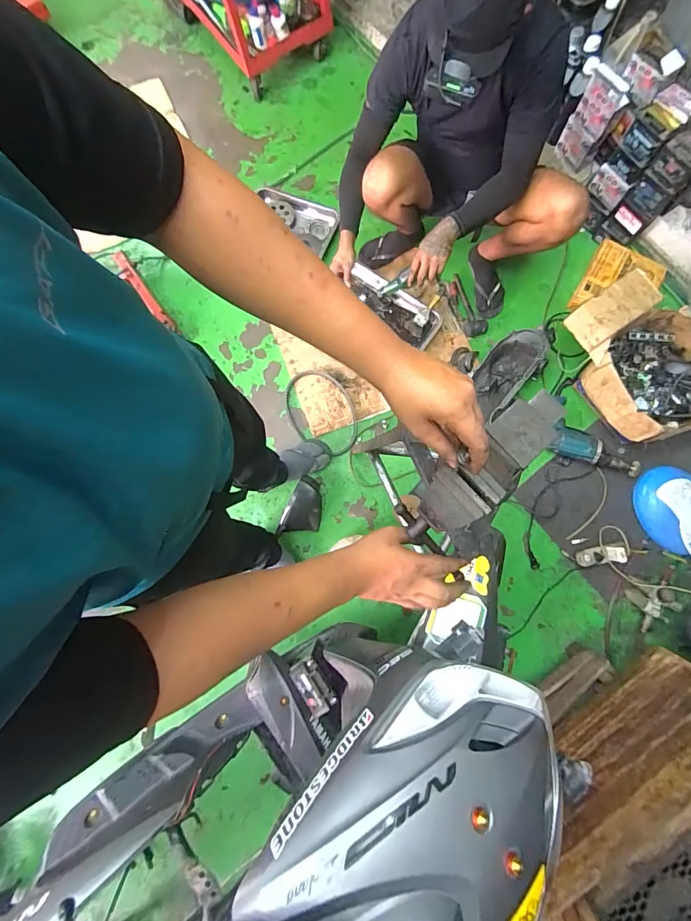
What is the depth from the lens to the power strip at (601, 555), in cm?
123.3
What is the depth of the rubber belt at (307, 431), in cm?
136.3
